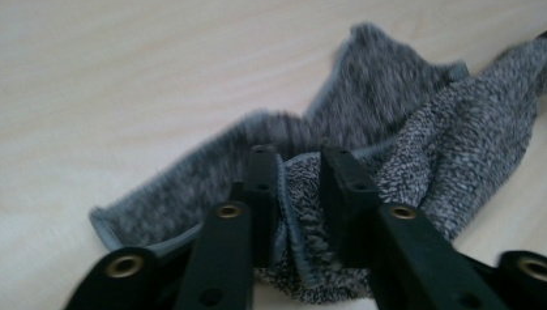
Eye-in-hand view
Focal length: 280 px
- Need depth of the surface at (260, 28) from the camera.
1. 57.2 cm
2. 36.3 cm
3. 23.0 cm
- 3.
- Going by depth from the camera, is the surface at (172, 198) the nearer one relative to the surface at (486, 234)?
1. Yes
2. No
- 1.
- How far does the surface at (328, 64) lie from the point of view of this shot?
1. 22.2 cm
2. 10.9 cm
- 1.
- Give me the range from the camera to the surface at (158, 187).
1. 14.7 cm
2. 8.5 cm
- 1.
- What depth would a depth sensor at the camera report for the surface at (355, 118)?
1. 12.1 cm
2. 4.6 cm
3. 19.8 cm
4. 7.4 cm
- 3.
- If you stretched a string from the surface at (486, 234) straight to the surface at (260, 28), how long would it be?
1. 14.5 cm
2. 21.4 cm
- 2.
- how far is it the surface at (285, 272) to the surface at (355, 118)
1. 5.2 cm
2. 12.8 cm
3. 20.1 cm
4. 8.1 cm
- 2.
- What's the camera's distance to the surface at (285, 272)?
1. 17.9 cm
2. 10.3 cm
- 2.
